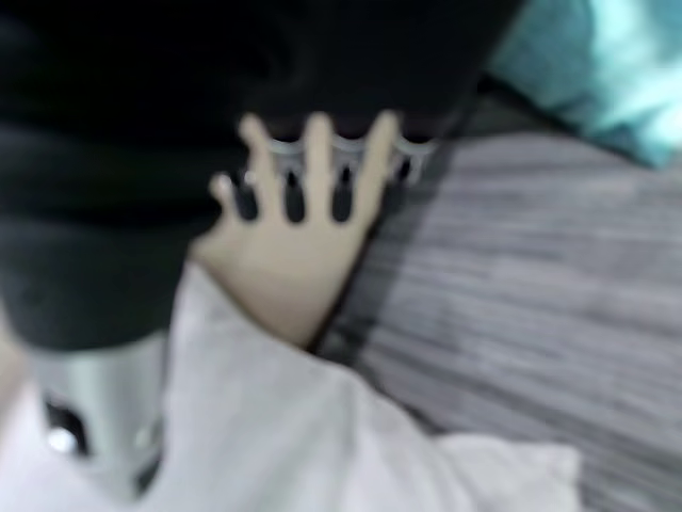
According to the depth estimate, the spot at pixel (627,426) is 10.7 in from the camera.
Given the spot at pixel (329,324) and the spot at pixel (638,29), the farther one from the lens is the spot at pixel (329,324).
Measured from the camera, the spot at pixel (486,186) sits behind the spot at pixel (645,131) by 4.3 in.
